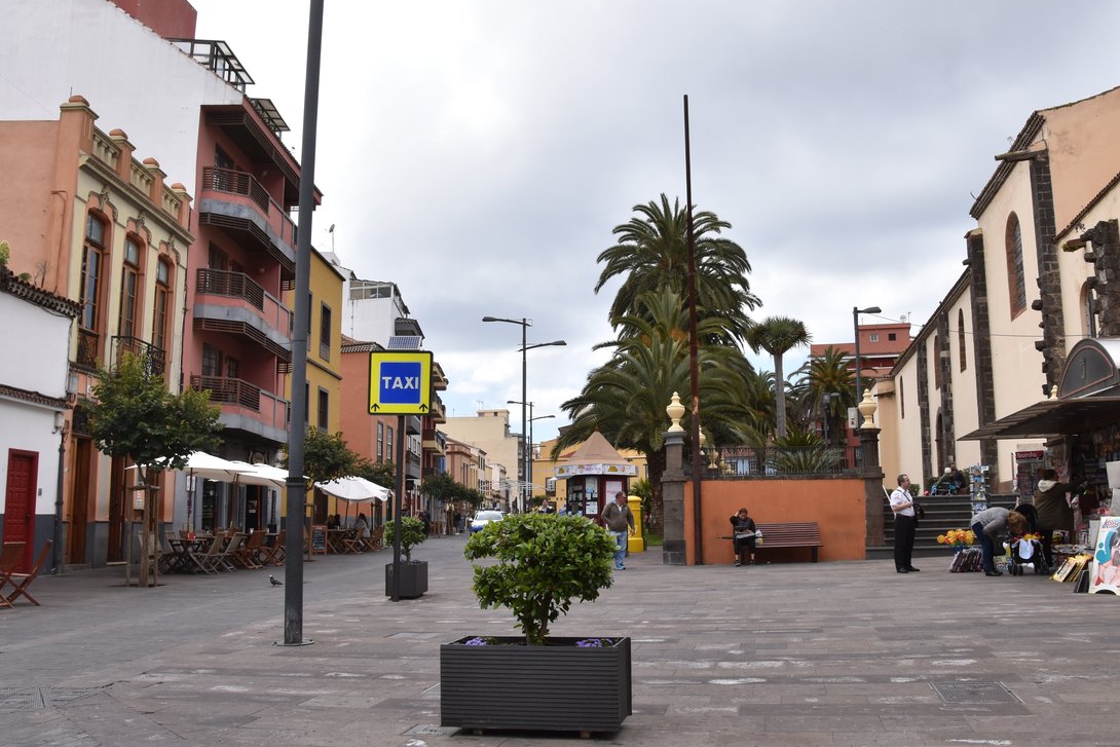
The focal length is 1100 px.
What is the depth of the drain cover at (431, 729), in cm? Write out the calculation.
Endpoints: (407, 730), (457, 730)
Actual size ≈ 31.2 cm
Size in pixels = 457 − 407 = 50 px
Depth = focal length × actual size ÷ size in pixels = 1100 × 31.2 ÷ 50 = 686.4 cm
